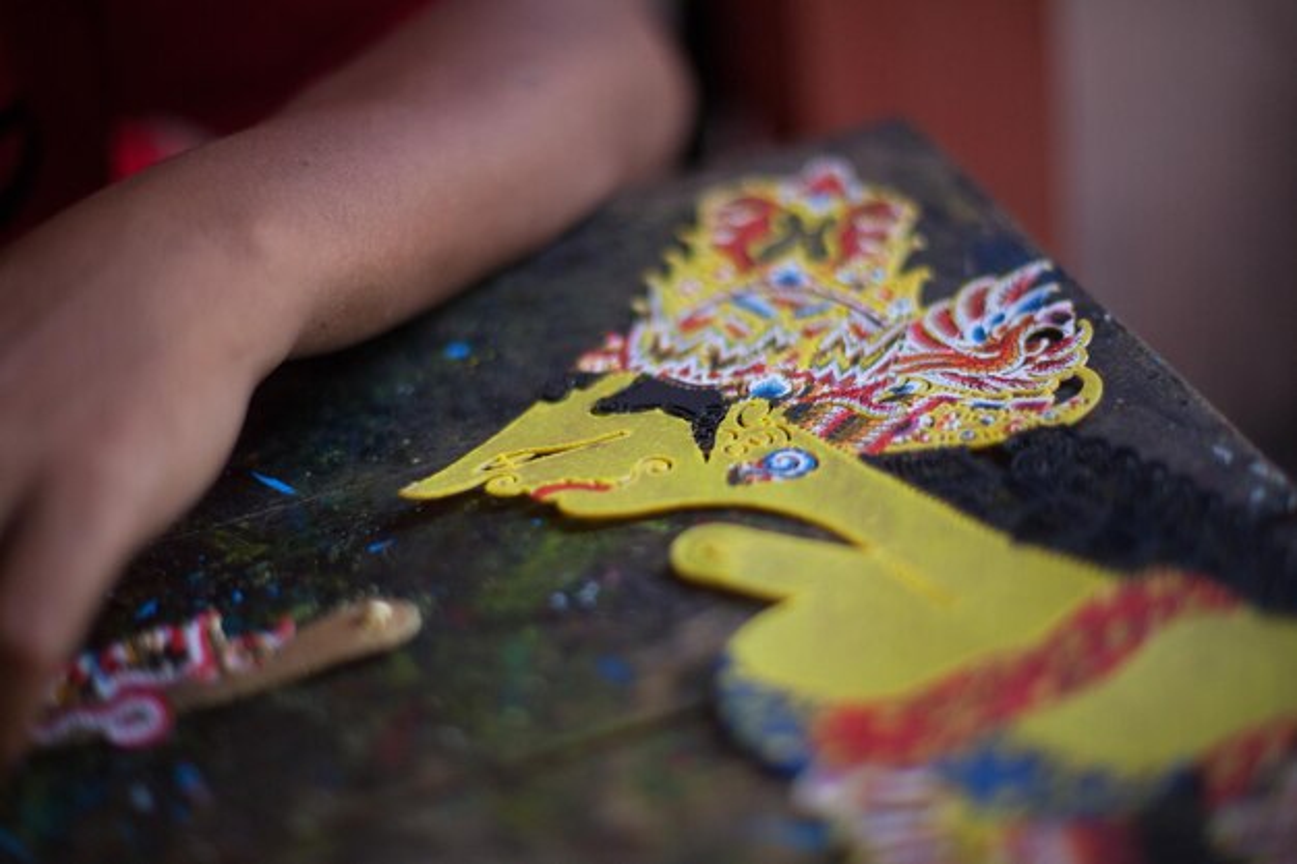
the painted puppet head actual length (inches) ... 7
